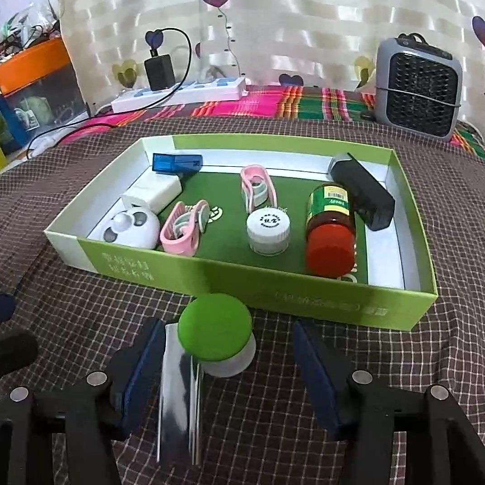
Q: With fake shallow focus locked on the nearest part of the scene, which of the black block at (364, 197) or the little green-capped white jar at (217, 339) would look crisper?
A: the little green-capped white jar
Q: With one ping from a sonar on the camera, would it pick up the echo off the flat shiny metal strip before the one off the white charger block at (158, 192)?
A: yes
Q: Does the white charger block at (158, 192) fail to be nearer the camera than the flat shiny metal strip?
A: yes
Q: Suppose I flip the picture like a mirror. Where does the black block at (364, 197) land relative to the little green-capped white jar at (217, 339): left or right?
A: left
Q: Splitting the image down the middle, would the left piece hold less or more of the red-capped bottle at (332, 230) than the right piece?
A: less
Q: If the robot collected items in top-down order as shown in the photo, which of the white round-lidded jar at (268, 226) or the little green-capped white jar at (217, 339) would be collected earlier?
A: the white round-lidded jar
